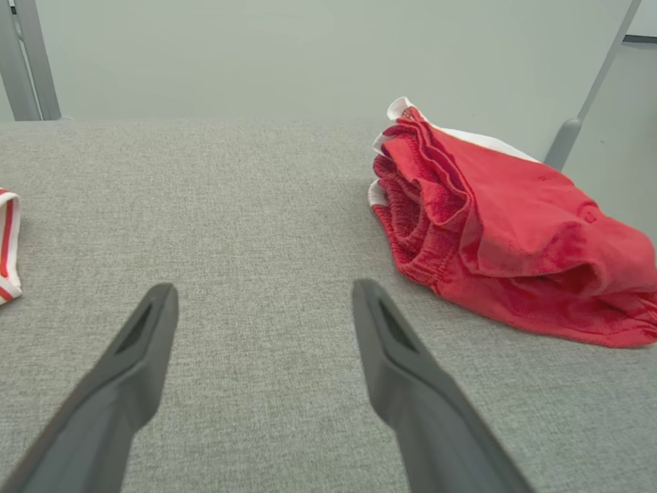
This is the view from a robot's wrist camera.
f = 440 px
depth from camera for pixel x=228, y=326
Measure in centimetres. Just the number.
20.8
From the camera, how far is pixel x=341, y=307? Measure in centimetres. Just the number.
23.3
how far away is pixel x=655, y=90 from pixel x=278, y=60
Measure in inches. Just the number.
104.3
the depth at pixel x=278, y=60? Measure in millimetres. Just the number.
721
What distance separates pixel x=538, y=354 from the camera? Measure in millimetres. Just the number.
237
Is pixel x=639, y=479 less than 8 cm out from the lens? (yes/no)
No.
